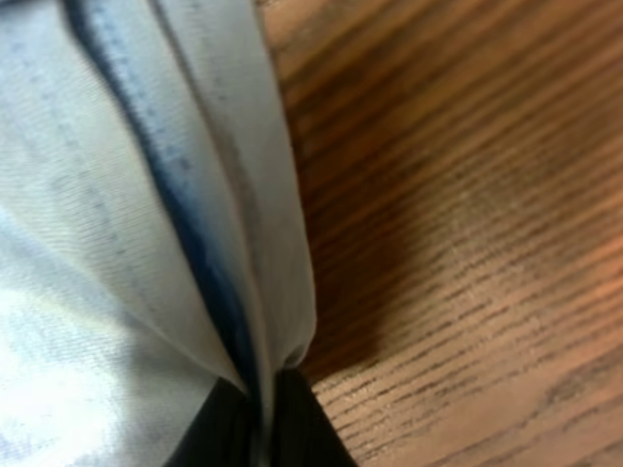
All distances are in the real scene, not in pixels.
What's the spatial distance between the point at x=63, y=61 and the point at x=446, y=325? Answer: 8.3 cm
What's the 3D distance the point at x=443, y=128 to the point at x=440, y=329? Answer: 3.9 cm
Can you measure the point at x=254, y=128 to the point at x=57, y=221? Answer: 3.9 cm
